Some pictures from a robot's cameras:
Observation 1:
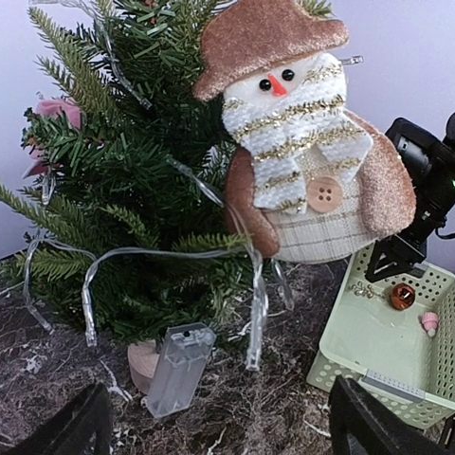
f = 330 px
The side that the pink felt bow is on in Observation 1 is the left.
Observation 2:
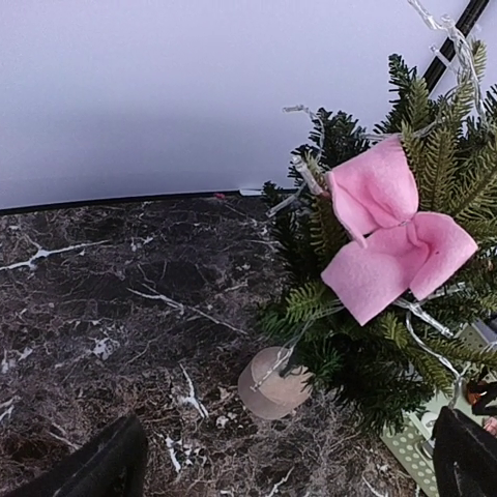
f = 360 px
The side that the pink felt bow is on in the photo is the right.
